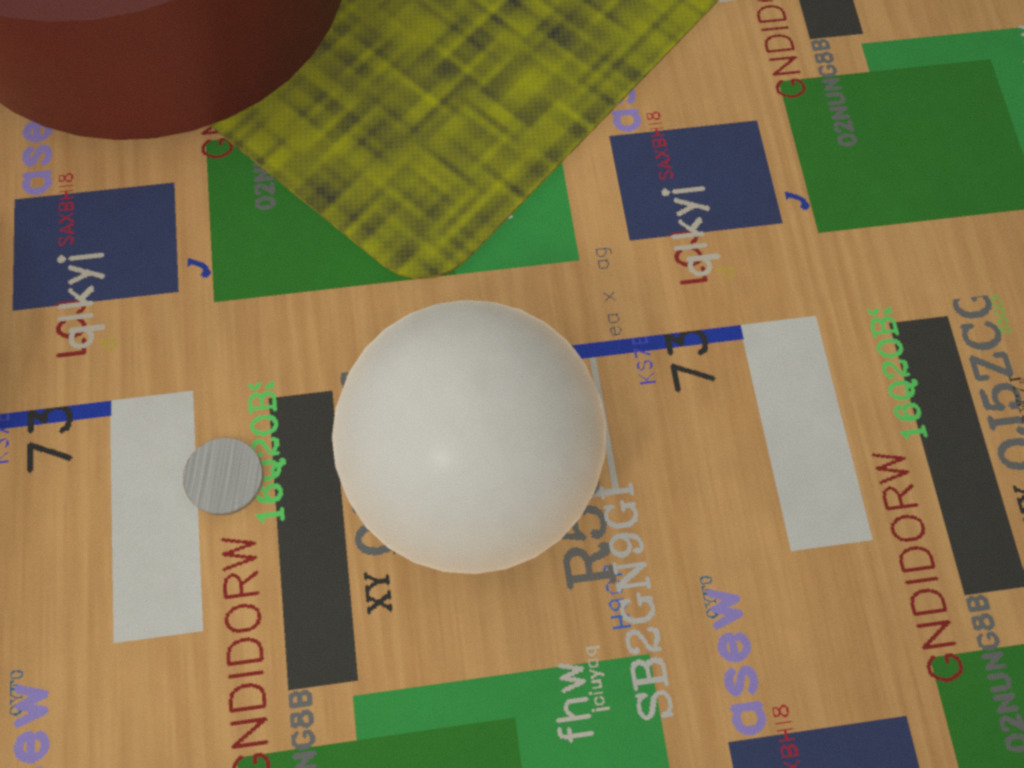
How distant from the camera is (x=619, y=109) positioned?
0.30 meters

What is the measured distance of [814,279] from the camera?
0.28m

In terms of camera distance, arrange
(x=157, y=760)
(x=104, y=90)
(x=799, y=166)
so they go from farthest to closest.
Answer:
(x=799, y=166) > (x=104, y=90) > (x=157, y=760)

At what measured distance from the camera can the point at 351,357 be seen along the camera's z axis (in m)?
0.27

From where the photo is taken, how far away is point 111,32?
248 millimetres

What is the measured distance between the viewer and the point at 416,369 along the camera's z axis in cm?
20.9

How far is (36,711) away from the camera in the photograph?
239 millimetres

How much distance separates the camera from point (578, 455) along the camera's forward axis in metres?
0.21

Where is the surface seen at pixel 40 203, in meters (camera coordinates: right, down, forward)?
(-0.122, -0.047, 0.282)

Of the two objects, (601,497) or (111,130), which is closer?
(601,497)

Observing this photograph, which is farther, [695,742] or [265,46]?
[265,46]

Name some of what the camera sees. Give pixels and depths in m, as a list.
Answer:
- ball (469, 437): 0.204 m

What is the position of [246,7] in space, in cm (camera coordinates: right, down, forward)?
(-6.4, -9.1, 26.1)

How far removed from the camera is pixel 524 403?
0.680 ft

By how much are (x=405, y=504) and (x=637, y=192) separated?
0.395 feet

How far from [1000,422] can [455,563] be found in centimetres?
14.4

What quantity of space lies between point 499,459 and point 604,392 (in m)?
0.07

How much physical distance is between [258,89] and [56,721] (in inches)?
6.44
